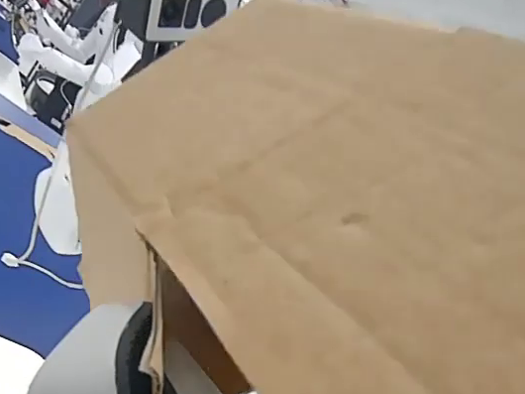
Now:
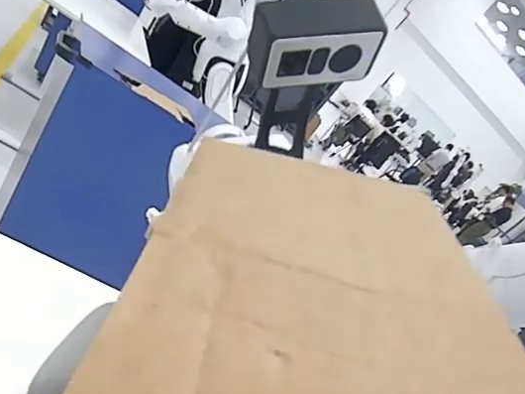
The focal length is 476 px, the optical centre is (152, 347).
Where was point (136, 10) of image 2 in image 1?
[13, 57]
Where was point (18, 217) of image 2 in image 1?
out of view
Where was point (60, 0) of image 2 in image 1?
out of view
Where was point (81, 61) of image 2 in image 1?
out of view
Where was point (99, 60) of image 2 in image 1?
out of view
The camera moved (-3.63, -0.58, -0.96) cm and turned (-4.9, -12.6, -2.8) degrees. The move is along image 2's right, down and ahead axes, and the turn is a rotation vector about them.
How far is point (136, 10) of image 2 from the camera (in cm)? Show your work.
Match in image 1: (13, 57)
Lens distortion: too large to triangulate
Depth ≈ 246.3 cm
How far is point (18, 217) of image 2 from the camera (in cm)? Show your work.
Match in image 1: out of view, so can't triangulate
Depth ≈ 120.0 cm
